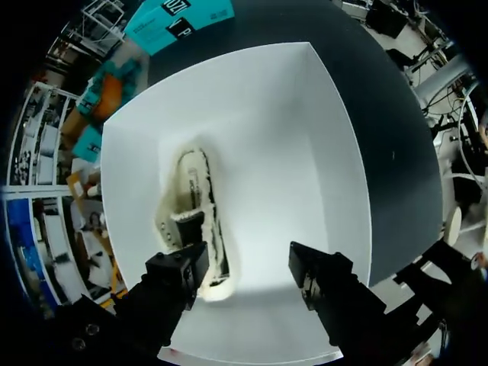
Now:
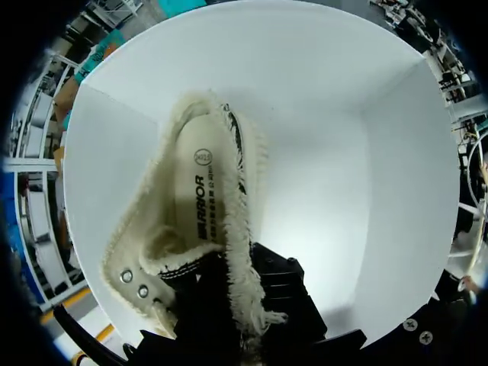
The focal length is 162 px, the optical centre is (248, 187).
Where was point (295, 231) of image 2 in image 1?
[253, 203]
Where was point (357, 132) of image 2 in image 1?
[296, 120]
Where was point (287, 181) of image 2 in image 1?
[241, 168]
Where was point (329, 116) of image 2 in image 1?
[269, 114]
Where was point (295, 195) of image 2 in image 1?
[248, 176]
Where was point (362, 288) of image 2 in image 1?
hidden
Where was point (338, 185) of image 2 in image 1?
[283, 164]
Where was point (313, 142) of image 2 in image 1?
[257, 137]
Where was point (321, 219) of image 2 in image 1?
[272, 192]
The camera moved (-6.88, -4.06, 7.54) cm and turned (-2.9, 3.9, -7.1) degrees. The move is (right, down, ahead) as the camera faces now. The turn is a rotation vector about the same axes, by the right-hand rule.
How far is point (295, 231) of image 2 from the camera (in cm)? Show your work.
Same point in image 1: (253, 203)
Lens distortion: small
Without the rotation = (253, 203) rotated by (2.9, -3.9, 7.1) degrees = (240, 195)
Parallax in x = 240 - 295 = -55 px
Pixels from centre = 240 - 248 = -8 px
Depth = (focal length · move right - pixels from centre · move ahead) / parallax = (162 · (-6.88) - (-8) · 7.54) / (-55) = (-1114.56 - (-60.32)) / (-55) = -1054.24 / (-55) = 19.2 cm
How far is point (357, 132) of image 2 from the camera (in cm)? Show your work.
Same point in image 1: (296, 120)
Lens distortion: too large to triangulate
Depth by eye ≈ 17.2 cm
